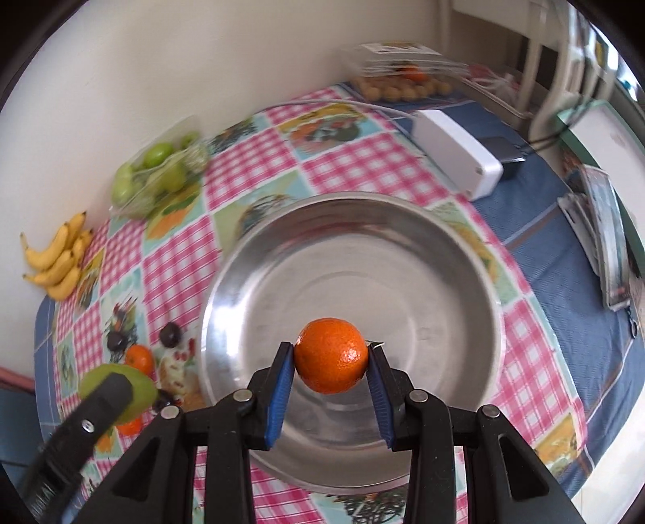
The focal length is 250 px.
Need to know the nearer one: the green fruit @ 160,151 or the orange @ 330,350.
The orange is closer.
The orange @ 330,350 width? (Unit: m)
It measures about 0.033 m.
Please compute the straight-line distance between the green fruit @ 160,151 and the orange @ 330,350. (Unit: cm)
About 38.2 cm, straight-line.
